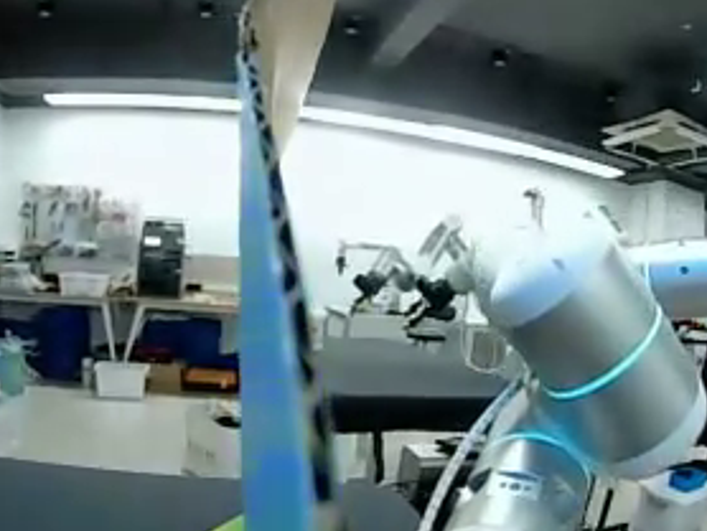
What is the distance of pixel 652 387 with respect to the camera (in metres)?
0.33

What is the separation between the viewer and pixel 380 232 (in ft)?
16.55

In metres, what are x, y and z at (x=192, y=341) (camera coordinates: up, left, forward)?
(-0.615, 1.311, 4.207)

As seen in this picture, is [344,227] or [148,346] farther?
[344,227]

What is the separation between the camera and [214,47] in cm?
444.8

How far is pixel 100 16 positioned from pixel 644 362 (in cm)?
518.4

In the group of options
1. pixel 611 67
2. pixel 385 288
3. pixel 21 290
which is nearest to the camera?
pixel 385 288

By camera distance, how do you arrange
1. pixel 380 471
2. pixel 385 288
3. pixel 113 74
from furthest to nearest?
pixel 113 74
pixel 385 288
pixel 380 471

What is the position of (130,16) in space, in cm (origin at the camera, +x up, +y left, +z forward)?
(236.3, 193.3, 427.3)

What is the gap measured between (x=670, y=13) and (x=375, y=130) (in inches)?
119.45

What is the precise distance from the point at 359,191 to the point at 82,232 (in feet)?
8.45

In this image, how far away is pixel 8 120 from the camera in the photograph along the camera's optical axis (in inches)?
169.88

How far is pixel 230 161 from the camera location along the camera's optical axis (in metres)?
4.80

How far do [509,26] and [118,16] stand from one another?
3.51 meters

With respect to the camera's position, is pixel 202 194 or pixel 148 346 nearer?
pixel 148 346

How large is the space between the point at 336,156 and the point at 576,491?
4850 mm

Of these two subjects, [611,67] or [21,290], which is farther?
[611,67]

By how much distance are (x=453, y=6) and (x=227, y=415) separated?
3034mm

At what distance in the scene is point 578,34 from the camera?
421.1 cm

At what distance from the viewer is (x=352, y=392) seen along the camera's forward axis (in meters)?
1.36

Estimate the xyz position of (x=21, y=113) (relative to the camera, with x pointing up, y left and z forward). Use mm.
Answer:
(1586, 3128, 4354)

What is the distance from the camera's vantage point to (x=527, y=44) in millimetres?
4633

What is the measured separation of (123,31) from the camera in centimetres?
425.9
